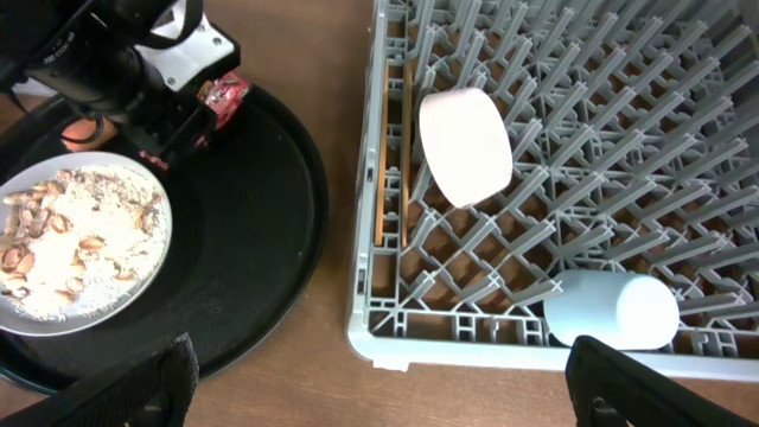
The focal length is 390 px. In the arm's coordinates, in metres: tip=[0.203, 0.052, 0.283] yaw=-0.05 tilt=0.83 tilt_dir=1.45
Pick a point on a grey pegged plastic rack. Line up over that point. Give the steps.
Grey pegged plastic rack: at (364, 239)
Going straight down, the gripper lands at: (353, 367)
Offset right in the image ≈ 0.005 m
Offset up in the image ≈ 0.094 m
Image right, in the arm's axes = (cos(yaw), sin(yaw)) = (cos(-0.05), sin(-0.05)) = (0.999, -0.050)
Image up, in the arm's axes = (-sin(yaw), cos(yaw)) = (0.050, 0.999)
Move = offset right × image right + offset up × image up = 0.005 × (0.999, -0.050) + 0.094 × (0.050, 0.999) = (0.010, 0.094) m
New position = tip + move = (0.203, 0.052) + (0.010, 0.094) = (0.213, 0.146) m
Length of the move = √(0.010² + 0.094²) = 0.095 m
Lined up before moving (within 0.02 m)? 0.095 ≥ 0.02, so no
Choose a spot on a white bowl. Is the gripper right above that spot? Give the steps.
White bowl: at (465, 146)
Going straight down, the gripper lands at: (353, 367)
Offset right in the image ≈ 0.092 m
Offset up in the image ≈ 0.181 m
Image right, in the arm's axes = (cos(yaw), sin(yaw)) = (cos(-0.05), sin(-0.05)) = (0.999, -0.050)
Image up, in the arm's axes = (-sin(yaw), cos(yaw)) = (0.050, 0.999)
Move = offset right × image right + offset up × image up = 0.092 × (0.999, -0.050) + 0.181 × (0.050, 0.999) = (0.101, 0.176) m
New position = tip + move = (0.203, 0.052) + (0.101, 0.176) = (0.304, 0.228) m
Length of the move = √(0.101² + 0.176²) = 0.203 m
Lined up (within 0.02 m)? 0.203 ≥ 0.02, so no
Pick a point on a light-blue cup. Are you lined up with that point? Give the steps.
Light-blue cup: at (611, 311)
Going straight down, the gripper lands at: (353, 367)
Offset right in the image ≈ 0.201 m
Offset up in the image ≈ 0.041 m
Image right, in the arm's axes = (cos(yaw), sin(yaw)) = (cos(-0.05), sin(-0.05)) = (0.999, -0.050)
Image up, in the arm's axes = (-sin(yaw), cos(yaw)) = (0.050, 0.999)
Move = offset right × image right + offset up × image up = 0.201 × (0.999, -0.050) + 0.041 × (0.050, 0.999) = (0.203, 0.031) m
New position = tip + move = (0.203, 0.052) + (0.203, 0.031) = (0.406, 0.083) m
Length of the move = √(0.203² + 0.031²) = 0.205 m
Lined up (within 0.02 m)? 0.205 ≥ 0.02, so no
